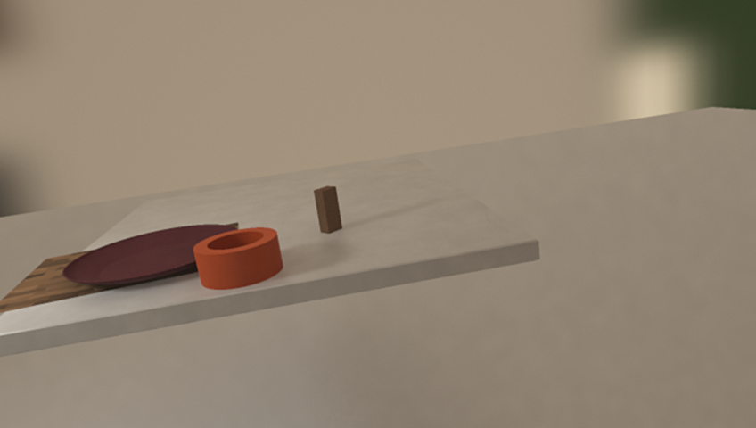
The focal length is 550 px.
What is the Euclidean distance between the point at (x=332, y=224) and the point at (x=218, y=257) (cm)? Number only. 23.9
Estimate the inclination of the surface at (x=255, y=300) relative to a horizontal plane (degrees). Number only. 90
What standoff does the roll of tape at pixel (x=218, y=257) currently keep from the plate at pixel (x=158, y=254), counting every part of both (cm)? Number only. 0.5
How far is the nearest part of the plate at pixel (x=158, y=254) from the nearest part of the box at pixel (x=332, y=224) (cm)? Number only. 12.8
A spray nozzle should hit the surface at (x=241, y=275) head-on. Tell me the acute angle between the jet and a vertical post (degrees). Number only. 90
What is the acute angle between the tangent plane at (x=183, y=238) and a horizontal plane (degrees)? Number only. 18
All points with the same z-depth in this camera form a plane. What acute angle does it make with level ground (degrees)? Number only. 75
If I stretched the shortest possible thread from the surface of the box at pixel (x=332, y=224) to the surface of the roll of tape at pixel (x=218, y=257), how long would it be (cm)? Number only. 12.1
